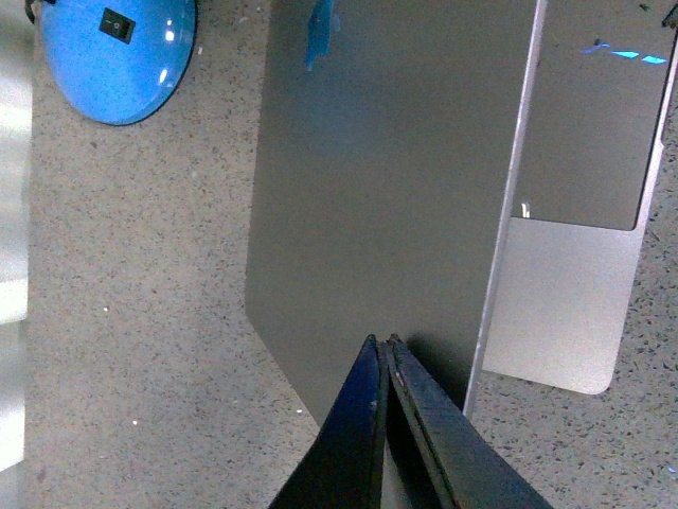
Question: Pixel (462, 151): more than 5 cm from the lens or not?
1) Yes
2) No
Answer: 1)

